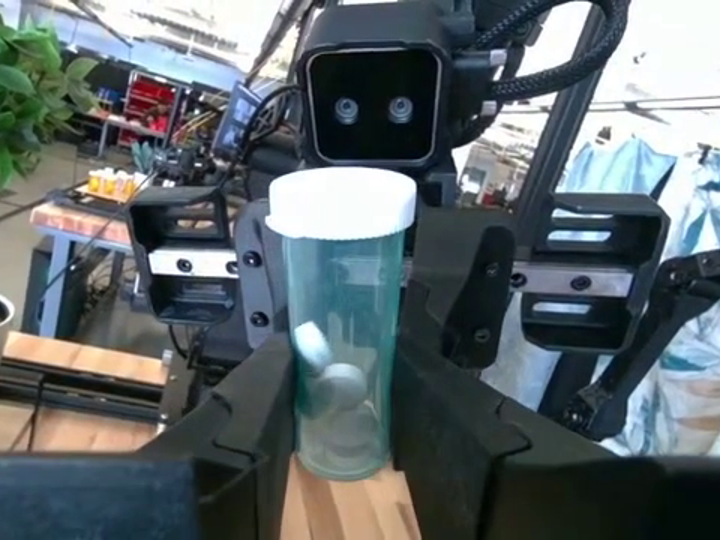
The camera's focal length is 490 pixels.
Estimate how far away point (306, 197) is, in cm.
8.7
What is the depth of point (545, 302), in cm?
17.2
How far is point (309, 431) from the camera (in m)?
0.101
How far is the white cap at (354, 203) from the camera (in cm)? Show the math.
Physical span ≈ 2.6 cm
Opposite edges: (270, 203), (414, 203)
Apparent span = 414 − 270 = 144 px
Distance from the camera = focal length × physical span ÷ apparent span = 490 × 2.6 ÷ 144 = 8.8 cm
